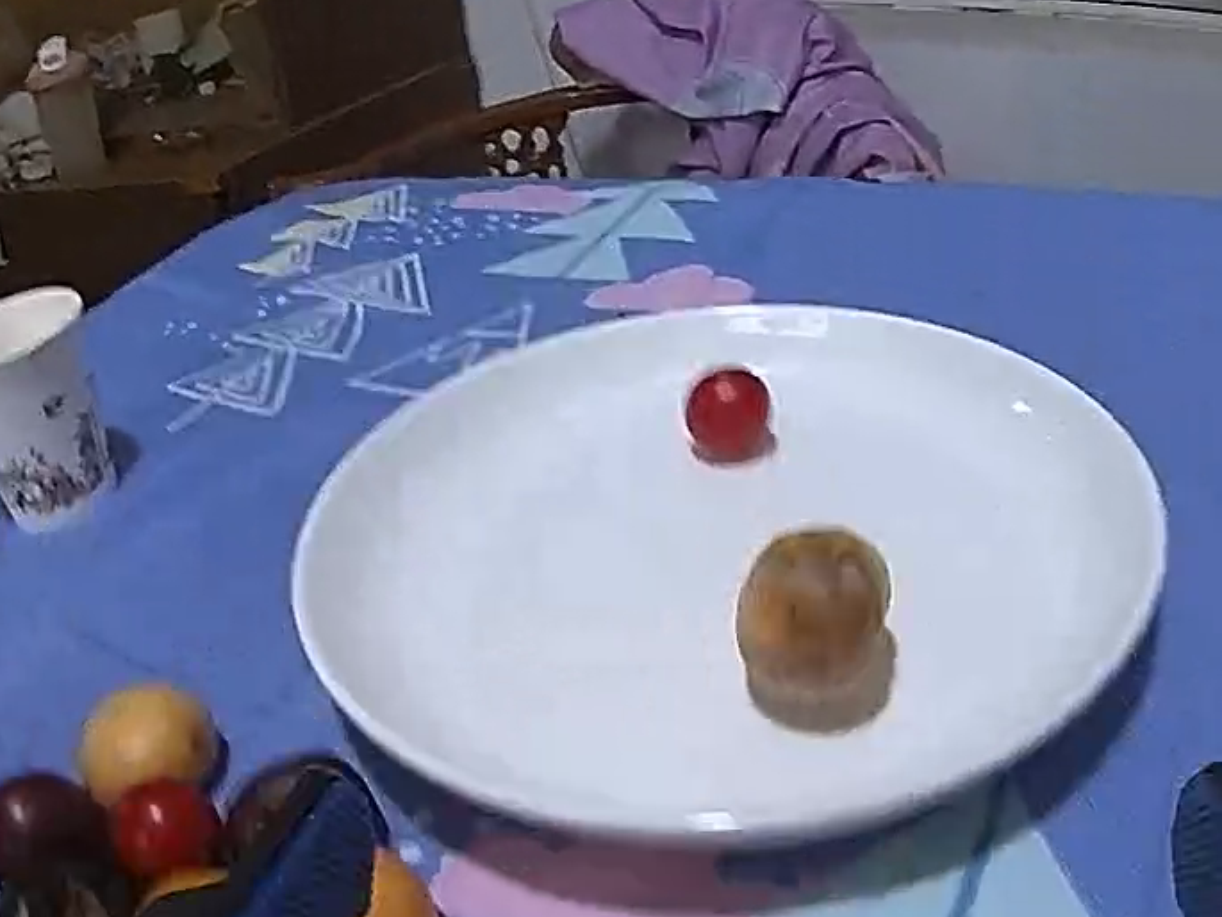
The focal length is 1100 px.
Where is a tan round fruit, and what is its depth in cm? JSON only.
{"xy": [816, 612], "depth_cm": 25.6}
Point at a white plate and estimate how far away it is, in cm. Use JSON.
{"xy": [487, 619], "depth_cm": 32.2}
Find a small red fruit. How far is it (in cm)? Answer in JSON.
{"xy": [732, 409], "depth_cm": 37.6}
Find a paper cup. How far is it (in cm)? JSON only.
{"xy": [33, 404], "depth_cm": 35.7}
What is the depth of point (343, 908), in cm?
9.9
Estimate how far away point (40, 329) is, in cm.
38.9
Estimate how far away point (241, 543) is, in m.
0.37
